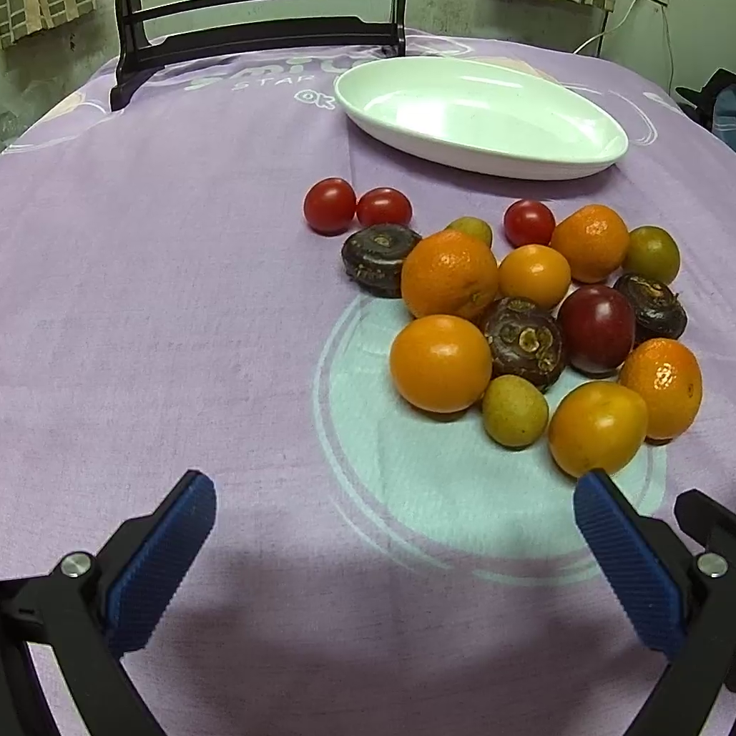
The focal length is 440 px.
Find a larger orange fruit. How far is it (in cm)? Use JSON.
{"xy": [448, 272], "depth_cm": 17.8}
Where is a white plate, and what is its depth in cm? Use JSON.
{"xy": [475, 116], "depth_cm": 35.7}
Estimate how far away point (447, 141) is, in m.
0.250
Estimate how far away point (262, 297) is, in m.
0.206
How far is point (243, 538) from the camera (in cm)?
13.5
